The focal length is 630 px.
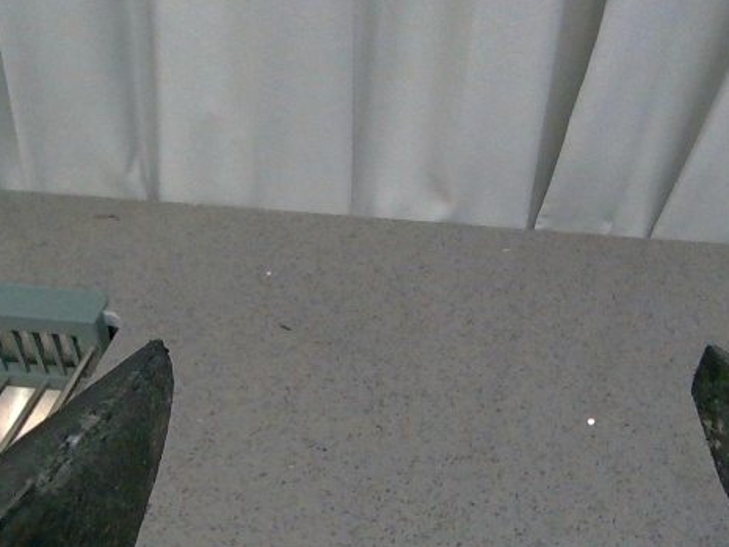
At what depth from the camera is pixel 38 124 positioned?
623 millimetres

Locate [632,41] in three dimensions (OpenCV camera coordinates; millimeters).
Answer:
(236, -204, 538)

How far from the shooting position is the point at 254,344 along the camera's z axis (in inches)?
19.87

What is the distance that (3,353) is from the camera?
50.6 cm

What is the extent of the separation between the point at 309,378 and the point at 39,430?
1.326ft

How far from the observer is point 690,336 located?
54.2 centimetres

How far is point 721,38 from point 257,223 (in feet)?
1.553

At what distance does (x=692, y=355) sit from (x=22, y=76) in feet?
2.161

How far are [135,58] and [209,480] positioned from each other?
41.1cm

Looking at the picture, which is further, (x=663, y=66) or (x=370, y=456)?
(x=663, y=66)

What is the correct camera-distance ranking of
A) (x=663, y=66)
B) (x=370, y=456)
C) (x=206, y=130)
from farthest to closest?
1. (x=206, y=130)
2. (x=663, y=66)
3. (x=370, y=456)

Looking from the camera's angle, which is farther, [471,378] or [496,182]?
[496,182]

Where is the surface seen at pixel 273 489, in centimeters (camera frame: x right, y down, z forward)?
(-5.7, 13.6, 39.9)

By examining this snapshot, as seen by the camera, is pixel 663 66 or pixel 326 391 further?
pixel 663 66

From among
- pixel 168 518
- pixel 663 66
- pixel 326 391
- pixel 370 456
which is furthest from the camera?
pixel 663 66

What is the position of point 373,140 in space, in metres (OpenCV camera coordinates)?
(0.010, -0.135, 0.630)

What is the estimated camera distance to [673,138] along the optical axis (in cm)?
61.2

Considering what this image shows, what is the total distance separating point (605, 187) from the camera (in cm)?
63.7

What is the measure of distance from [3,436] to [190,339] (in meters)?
0.146

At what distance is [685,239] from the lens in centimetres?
67.0

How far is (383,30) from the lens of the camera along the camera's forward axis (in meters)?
0.564

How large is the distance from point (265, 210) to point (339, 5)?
0.230 meters

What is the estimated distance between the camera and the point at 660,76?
0.569 metres
